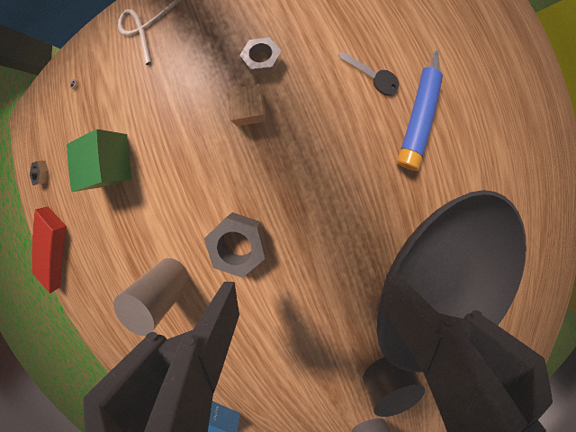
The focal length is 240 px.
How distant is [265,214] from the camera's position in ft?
0.57

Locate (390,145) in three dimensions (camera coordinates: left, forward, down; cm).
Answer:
(-7.8, 16.3, -5.4)

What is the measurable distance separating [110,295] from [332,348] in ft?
0.77

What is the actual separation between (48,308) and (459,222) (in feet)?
7.26

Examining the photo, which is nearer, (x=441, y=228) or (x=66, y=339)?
(x=441, y=228)

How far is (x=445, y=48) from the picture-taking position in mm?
144

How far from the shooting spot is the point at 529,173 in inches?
6.53

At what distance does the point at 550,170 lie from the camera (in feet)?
0.54

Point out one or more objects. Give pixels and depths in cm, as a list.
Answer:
- cube (246,105): 13.7 cm
- cylinder (151,296): 12.7 cm
- marker (421,115): 14.3 cm
- key (378,77): 14.9 cm
- bowl (459,265): 17.9 cm
- nut (227,256): 16.7 cm

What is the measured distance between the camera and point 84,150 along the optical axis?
123 mm

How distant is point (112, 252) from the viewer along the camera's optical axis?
179 millimetres

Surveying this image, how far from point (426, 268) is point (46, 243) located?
0.38 meters

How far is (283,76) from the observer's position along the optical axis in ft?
0.50

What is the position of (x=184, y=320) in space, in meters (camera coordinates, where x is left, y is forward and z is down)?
(0.097, 0.192, 0.098)

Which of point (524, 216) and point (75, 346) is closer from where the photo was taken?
point (524, 216)

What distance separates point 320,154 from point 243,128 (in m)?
0.06

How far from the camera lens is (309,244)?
178 mm

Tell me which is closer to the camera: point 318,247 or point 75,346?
point 318,247
